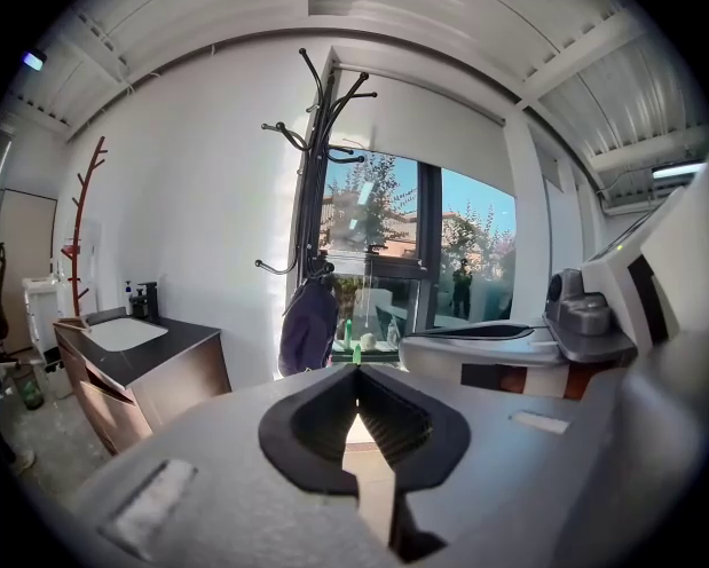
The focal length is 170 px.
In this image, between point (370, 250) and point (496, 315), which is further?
point (496, 315)

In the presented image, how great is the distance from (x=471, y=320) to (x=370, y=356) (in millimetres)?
802

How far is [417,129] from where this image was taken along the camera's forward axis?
837mm

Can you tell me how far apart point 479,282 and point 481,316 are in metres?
0.280

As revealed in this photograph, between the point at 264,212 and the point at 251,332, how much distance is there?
0.496 m

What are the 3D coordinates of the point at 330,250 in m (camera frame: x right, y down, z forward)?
(-0.133, -0.187, 0.937)

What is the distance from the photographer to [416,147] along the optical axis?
0.850 meters

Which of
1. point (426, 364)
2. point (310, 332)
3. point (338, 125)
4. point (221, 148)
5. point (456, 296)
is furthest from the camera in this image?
point (456, 296)

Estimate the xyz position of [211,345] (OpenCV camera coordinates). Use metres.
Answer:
(-0.570, 0.246, 0.552)

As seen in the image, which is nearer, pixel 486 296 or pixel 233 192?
pixel 233 192

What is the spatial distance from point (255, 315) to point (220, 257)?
0.936 ft

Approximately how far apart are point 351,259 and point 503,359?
3.029ft

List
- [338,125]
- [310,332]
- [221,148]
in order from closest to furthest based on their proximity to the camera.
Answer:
[310,332] → [221,148] → [338,125]

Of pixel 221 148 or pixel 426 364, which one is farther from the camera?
pixel 221 148

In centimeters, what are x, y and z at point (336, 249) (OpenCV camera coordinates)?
(-10.3, -19.6, 95.3)

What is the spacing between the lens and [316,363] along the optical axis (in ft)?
1.149

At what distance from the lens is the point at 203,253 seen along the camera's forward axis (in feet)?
1.933

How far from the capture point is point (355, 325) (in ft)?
3.788

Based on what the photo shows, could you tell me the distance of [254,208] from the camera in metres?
0.607

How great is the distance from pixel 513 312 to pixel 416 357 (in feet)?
5.250

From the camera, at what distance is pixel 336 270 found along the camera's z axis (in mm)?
960

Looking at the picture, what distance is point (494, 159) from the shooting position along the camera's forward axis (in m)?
0.908

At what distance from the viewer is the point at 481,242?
1069mm
